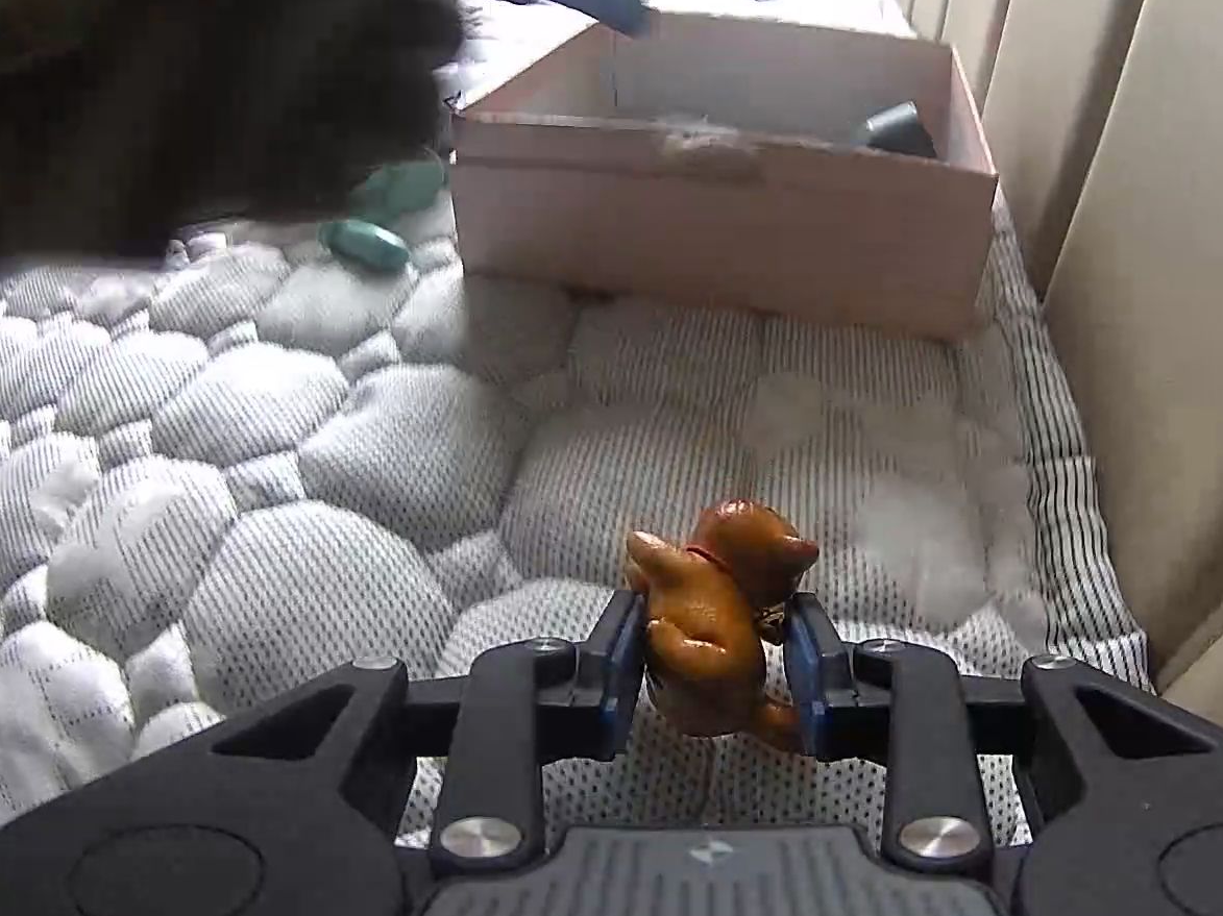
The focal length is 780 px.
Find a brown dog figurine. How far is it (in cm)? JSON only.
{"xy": [719, 590], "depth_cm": 12.8}
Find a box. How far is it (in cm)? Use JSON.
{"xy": [685, 163], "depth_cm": 25.7}
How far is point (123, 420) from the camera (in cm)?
22.8
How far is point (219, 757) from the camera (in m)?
0.060
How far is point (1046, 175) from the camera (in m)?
0.317
